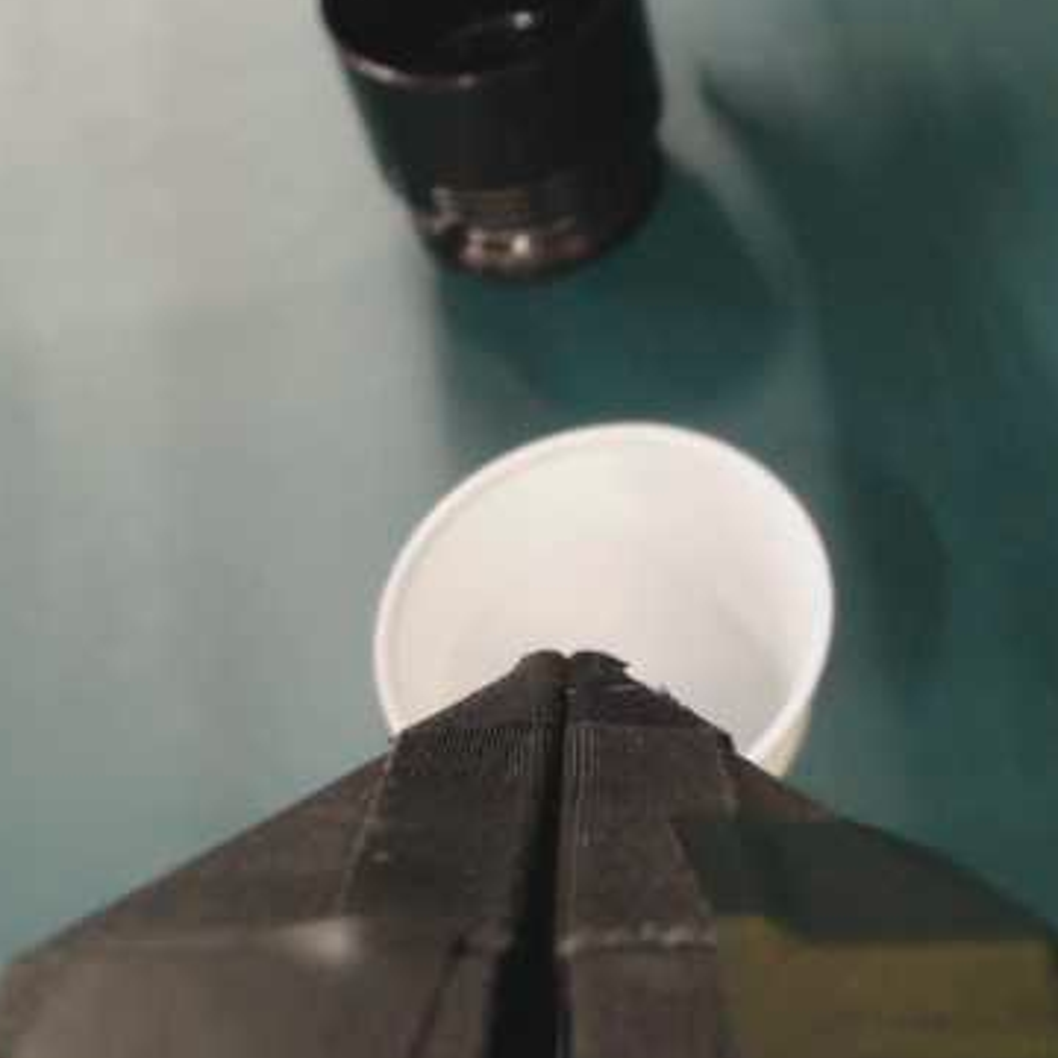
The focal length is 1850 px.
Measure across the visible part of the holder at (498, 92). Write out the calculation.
Real size ~ 7.0 cm
Opposite edges: (357, 104), (659, 104)
Apparent size = 659 - 357 = 302 px
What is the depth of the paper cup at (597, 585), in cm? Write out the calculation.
Real size ~ 7.8 cm
Opposite edges: (395, 564), (833, 611)
Apparent size = sqrt((833 - 395)**2 + (611 - 564)**2) = 441 px
Depth = focal length * real size / apparent size = 1850 * 7.8 / 441 = 32.7 cm
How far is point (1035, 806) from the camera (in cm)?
35.8
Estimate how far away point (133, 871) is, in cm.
38.4
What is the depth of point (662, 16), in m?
0.490
